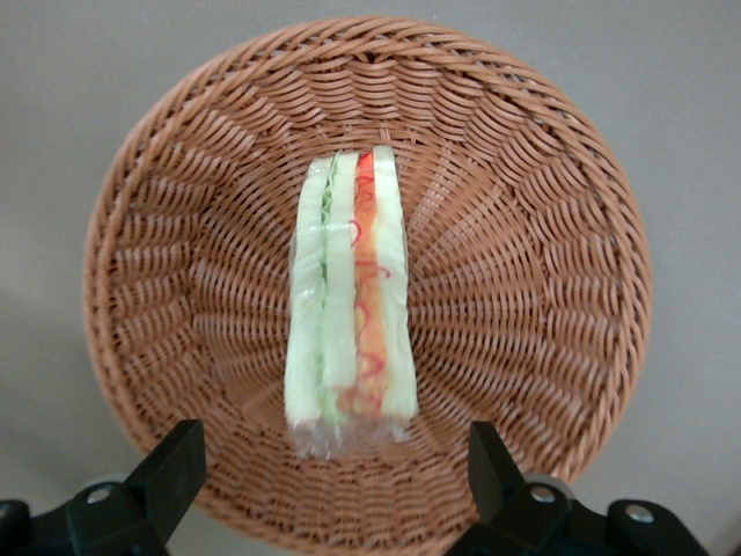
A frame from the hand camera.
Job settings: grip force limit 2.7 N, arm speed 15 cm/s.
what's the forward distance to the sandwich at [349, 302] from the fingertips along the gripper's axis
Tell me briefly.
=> Estimated 2.0 centimeters.
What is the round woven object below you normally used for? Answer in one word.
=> Holding
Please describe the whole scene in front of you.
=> A round, brown wicker container sits on a plain grey surface, seen from above. Inside it lies a wrapped sandwich with white bread and green and orange-red filling. Two black gripper fingers reach in from the bottom corners of the view.
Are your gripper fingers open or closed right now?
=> They are open, with a wide gap between them.
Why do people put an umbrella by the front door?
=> So it is easy to grab on the way out if it is raining.
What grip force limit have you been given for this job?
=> 2.7 N
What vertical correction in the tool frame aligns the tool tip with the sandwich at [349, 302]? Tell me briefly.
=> Approximately 4.2 centimeters up.
